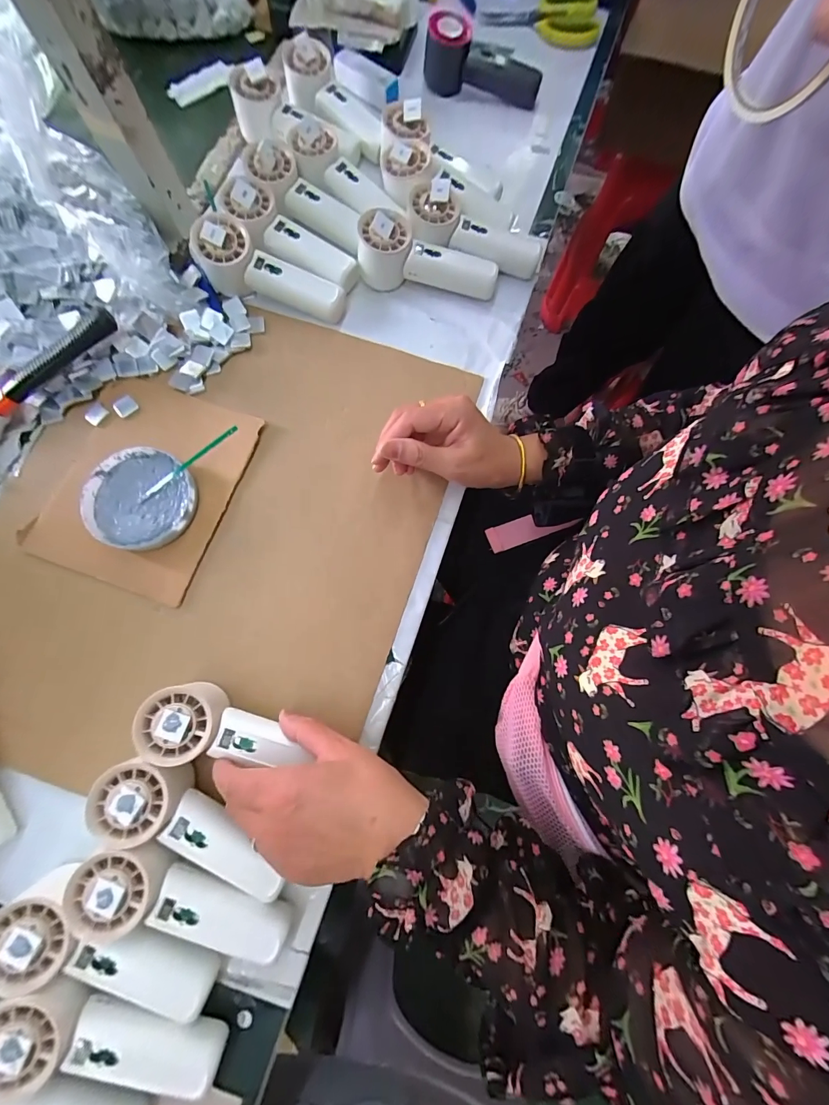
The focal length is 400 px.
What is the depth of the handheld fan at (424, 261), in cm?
45.2
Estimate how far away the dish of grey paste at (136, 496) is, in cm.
39.1
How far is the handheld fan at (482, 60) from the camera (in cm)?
52.5
